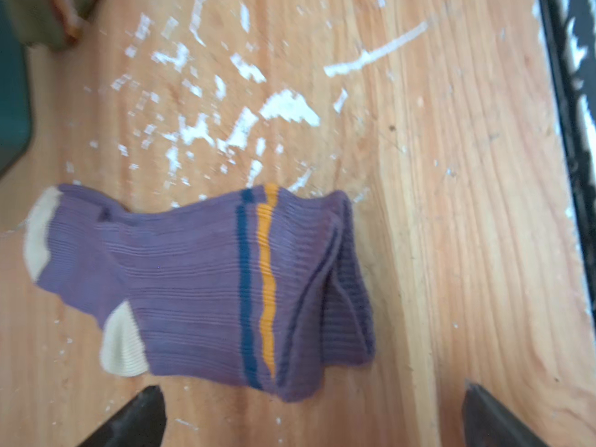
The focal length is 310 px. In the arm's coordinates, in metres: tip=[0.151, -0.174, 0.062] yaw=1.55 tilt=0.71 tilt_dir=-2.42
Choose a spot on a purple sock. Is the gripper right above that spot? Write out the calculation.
Purple sock: at (219, 289)
Where the gripper would land: (362, 351)
Error right in the image ≈ -0.087 m
Error up in the image ≈ 0.019 m
Image right, in the arm's axes = (cos(yaw), sin(yaw)) = (cos(1.55), sin(1.55)) = (0.021, 1.000)
Image up, in the arm's axes = (-sin(yaw), cos(yaw)) = (-1.000, 0.021)
Move = error right · image right + error up · image up = -0.087 · (0.021, 1.000) + 0.019 · (-1.000, 0.021) = (-0.021, -0.087) m
Target = tip + move = (0.151, -0.174) + (-0.021, -0.087) = (0.130, -0.261) m
Length of the move = √((-0.021)² + (-0.087)²) = 0.089 m
Lined up (within 0.02 m)? 0.089 ≥ 0.02, so no
